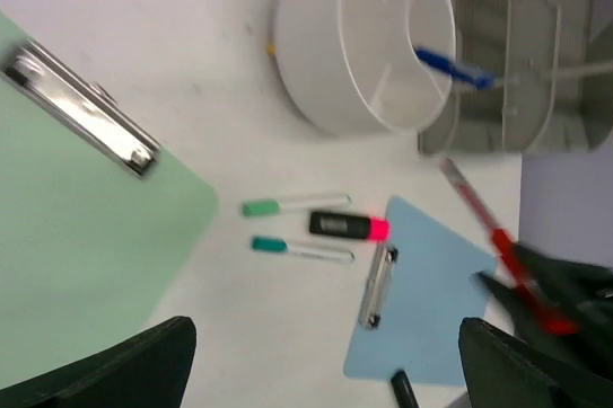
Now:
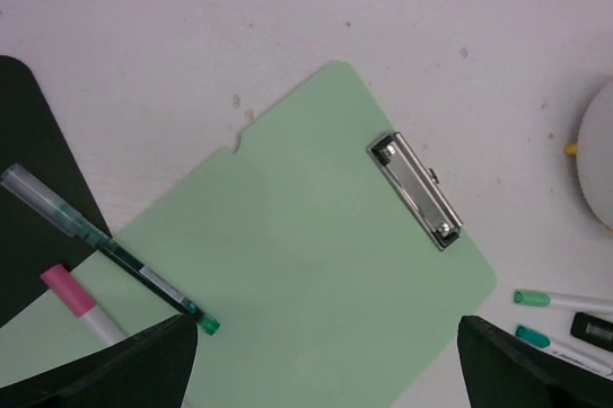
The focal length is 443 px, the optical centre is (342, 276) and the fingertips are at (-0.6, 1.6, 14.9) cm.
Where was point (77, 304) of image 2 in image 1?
out of view
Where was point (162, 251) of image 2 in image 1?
out of view
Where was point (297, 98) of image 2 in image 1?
out of view
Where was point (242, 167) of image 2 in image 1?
out of view
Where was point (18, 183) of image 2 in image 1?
out of view
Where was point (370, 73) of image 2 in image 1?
out of view
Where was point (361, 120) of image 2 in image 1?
out of view
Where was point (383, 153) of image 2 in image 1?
[15, 70]
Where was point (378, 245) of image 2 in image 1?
[54, 186]
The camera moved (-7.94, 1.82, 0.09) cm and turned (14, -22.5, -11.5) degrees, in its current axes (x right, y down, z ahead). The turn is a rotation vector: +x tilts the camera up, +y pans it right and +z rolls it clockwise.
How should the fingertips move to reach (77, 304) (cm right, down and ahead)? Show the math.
Same point in image 1: out of view, so can't triangulate
Depth ≈ 24.5 cm
Right of the camera ≈ -14.9 cm
Down from the camera ≈ 1.6 cm
From the fingertips = (right, down, depth) - fingertips = (-14.9, 1.6, 24.5) - (-0.6, 1.6, 14.9) = (-14.3, 0.0, 9.6) cm
Would closing now pinch that exact spot? no
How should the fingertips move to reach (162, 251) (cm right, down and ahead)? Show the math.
Same point in image 1: out of view, so can't triangulate
Depth ≈ 26.9 cm
Right of the camera ≈ -11.1 cm
Down from the camera ≈ -1.5 cm
From the fingertips = (right, down, depth) - fingertips = (-11.1, -1.5, 26.9) - (-0.6, 1.6, 14.9) = (-10.5, -3.1, 12.0) cm
Would closing now pinch that exact spot? no
